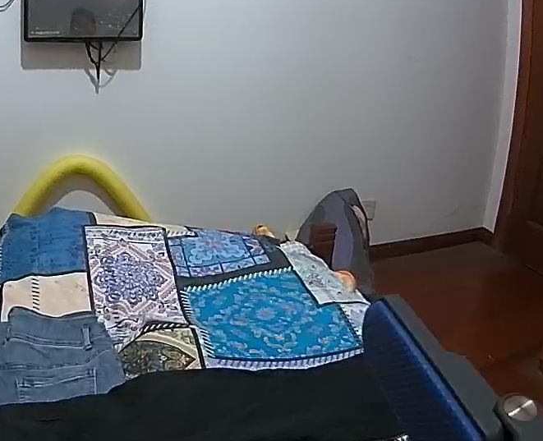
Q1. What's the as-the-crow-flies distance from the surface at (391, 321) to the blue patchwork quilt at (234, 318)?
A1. ~77.8 cm

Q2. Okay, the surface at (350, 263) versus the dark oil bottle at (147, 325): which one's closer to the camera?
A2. I don't see the dark oil bottle anywhere in the frame.

